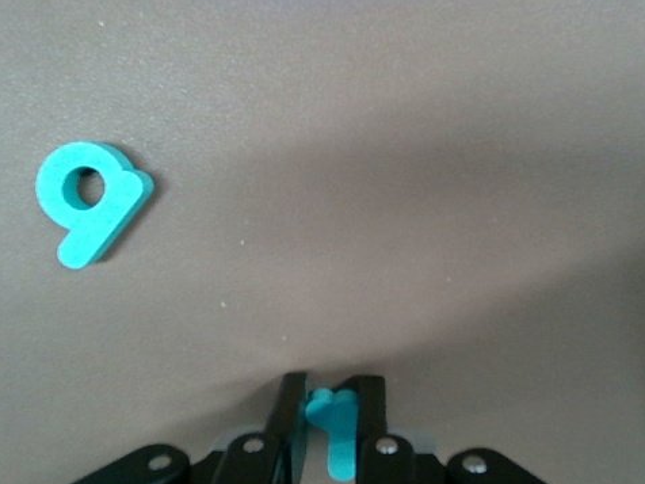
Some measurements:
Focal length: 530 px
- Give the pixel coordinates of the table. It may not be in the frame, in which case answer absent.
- column 88, row 201
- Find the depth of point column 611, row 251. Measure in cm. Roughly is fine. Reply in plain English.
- The depth at point column 611, row 251 is 15 centimetres.
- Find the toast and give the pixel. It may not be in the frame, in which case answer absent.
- absent
